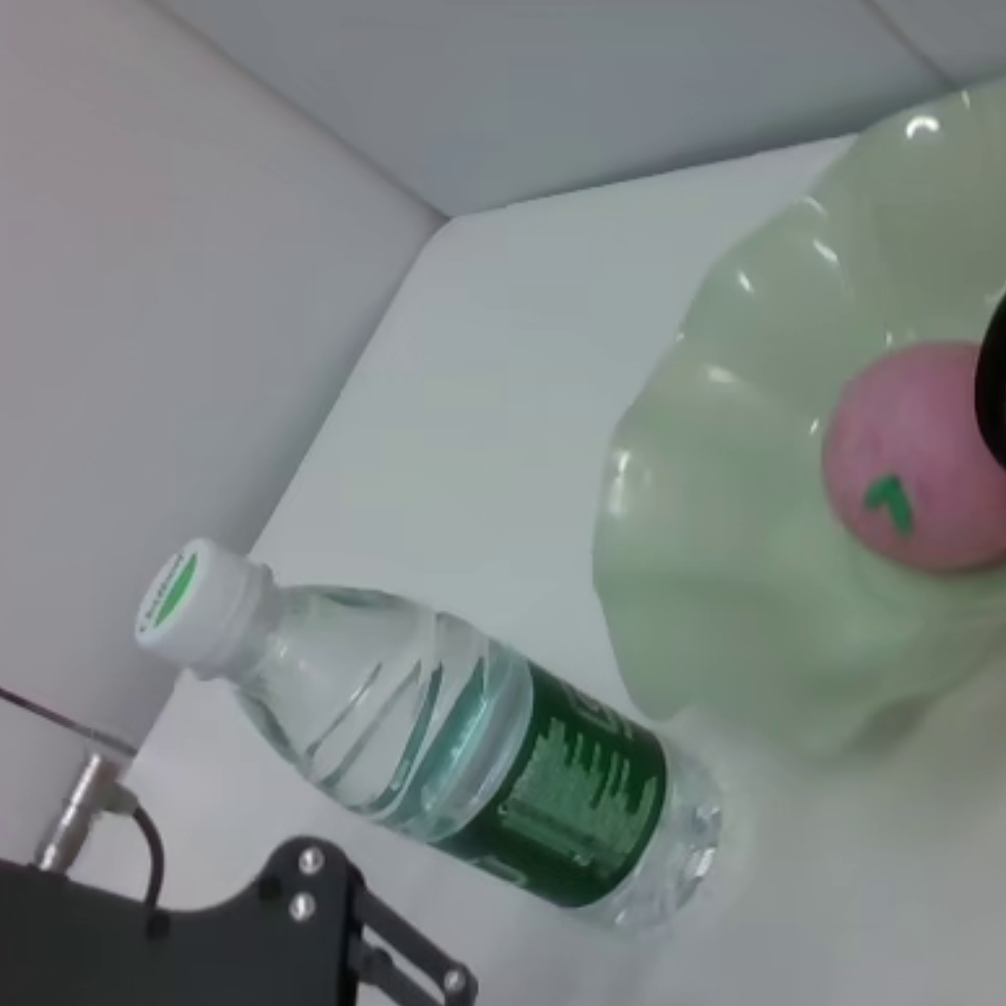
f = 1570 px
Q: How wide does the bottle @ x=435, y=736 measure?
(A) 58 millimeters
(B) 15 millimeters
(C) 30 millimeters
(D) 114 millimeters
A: A
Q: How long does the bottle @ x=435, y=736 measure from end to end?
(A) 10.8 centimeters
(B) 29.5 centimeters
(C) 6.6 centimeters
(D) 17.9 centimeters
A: D
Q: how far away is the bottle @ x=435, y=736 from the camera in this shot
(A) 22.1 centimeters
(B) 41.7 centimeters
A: B
